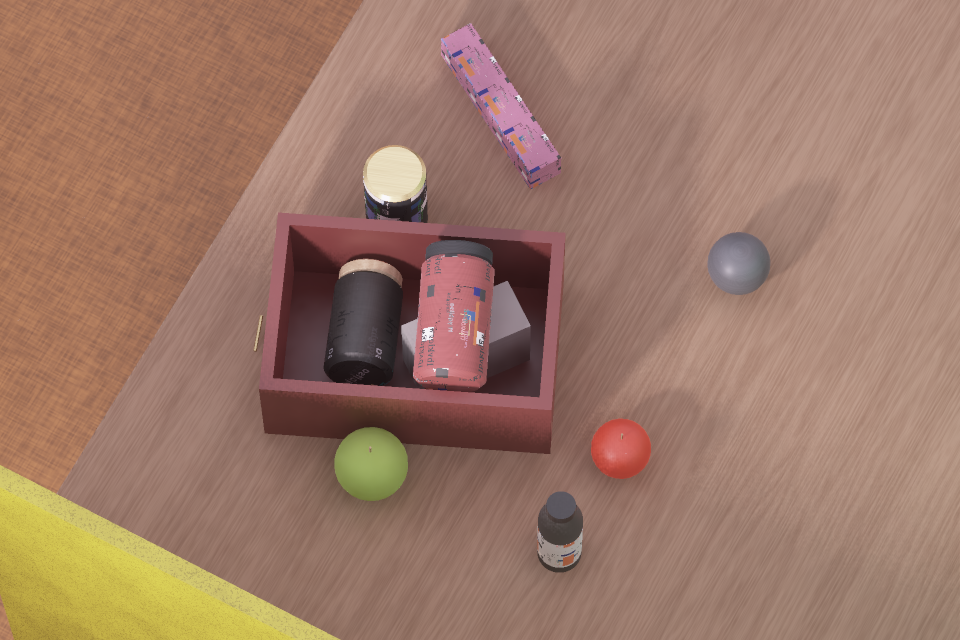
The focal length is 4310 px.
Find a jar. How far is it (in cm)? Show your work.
Pixel: (454, 316)
Edges: (448, 390), (460, 240)
Size in pixels = sqrt((460 - 448)^2 + (390 - 240)^2) = 150 px
Physical size ≈ 15.5 cm
Distance = focal length * physical size / size in pixels = 4310 * 15.5 / 150 = 445.4 cm
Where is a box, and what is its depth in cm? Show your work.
Pixel: (500, 106)
Edges: (452, 33), (549, 178)
Size in pixels = sqrt((549 - 452)^2 + (178 - 33)^2) = 174 px
Physical size ≈ 19.5 cm
Distance = focal length * physical size / size in pixels = 4310 * 19.5 / 174 = 483.0 cm
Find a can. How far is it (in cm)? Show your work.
Pixel: (395, 185)
Edges: (395, 145), (395, 220)
Size in pixels = 220 - 145 = 75 px
Physical size ≈ 7.9 cm
Distance = focal length * physical size / size in pixels = 4310 * 7.9 / 75 = 454.0 cm
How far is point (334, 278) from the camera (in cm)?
458.2
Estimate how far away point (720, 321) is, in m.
4.56
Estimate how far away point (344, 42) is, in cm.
469.8
